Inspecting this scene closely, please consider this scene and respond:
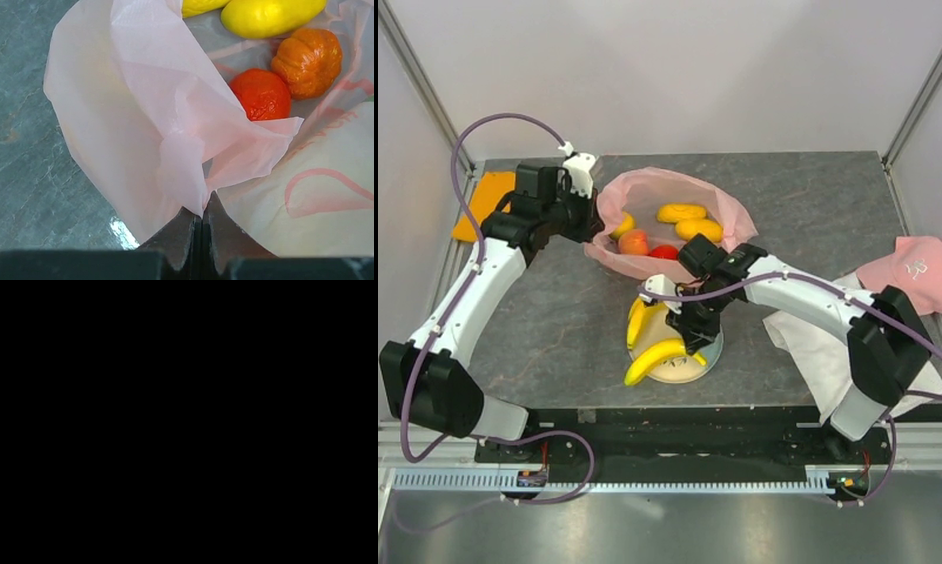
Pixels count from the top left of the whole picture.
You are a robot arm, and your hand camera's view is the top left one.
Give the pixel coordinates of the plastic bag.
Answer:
[131, 125]

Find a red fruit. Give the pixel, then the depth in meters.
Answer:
(263, 94), 0.316 meters

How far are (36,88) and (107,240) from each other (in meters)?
0.189

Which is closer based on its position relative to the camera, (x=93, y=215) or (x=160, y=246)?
(x=160, y=246)

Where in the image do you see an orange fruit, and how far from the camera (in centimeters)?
(309, 61), 32.6 centimeters

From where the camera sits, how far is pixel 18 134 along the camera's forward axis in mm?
355

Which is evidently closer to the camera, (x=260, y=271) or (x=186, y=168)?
(x=260, y=271)

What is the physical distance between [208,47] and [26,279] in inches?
14.80

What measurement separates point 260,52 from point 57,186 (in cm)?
28.5

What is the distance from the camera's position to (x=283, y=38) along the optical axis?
0.376m

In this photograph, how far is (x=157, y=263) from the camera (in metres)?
0.036

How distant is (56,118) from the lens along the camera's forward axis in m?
0.360

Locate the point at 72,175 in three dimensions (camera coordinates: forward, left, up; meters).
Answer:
(0.354, 0.128, -0.041)

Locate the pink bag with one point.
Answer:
(147, 125)

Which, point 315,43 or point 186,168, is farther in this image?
point 315,43

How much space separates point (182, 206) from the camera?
120mm

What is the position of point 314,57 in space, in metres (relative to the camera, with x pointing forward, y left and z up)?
(0.326, -0.135, 0.087)

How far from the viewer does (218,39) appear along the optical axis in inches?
15.16

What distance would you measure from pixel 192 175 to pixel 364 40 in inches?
13.29

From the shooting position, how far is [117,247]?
349 millimetres

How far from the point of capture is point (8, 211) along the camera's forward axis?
0.344 meters
